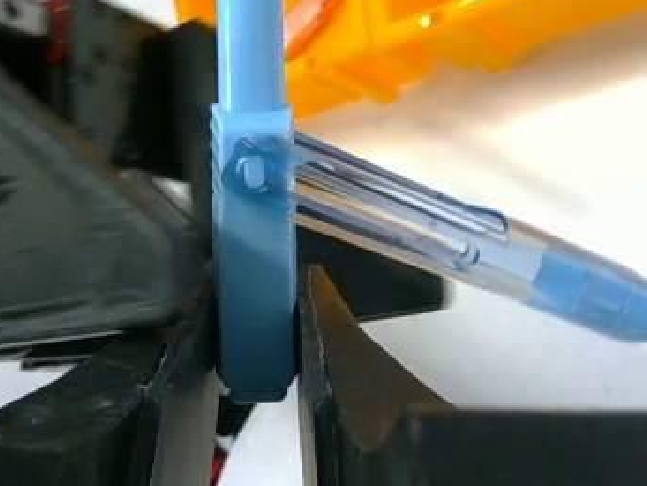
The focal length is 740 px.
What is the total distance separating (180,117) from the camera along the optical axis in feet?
0.72

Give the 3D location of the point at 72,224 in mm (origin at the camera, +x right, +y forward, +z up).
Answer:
(-36, 103, 3)

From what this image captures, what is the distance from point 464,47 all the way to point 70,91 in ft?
0.74

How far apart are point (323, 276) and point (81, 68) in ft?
0.33

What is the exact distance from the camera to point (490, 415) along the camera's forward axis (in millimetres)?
35

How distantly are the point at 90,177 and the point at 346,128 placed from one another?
351mm

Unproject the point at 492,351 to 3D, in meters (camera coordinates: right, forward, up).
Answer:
(0.084, 0.378, -0.054)

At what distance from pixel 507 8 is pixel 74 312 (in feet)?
0.88

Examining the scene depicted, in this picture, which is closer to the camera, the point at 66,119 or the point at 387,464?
the point at 387,464

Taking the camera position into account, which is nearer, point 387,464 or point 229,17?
point 387,464

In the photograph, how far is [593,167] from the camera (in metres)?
0.35

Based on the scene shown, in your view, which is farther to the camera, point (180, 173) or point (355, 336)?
point (180, 173)

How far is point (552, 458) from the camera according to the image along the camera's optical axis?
0.110 ft

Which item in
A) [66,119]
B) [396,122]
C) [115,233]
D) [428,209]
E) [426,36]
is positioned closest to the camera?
[115,233]

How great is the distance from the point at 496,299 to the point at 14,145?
0.997ft

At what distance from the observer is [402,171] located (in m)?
0.42

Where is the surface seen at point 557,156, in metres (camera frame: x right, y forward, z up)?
(0.115, 0.365, 0.043)

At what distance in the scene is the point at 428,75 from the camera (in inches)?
16.25

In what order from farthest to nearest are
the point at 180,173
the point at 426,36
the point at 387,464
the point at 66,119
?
the point at 426,36, the point at 180,173, the point at 66,119, the point at 387,464

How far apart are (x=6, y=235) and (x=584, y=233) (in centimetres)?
30.0

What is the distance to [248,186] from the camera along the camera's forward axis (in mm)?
108

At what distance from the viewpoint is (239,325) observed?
0.11 m

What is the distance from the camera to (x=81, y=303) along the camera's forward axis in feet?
0.33
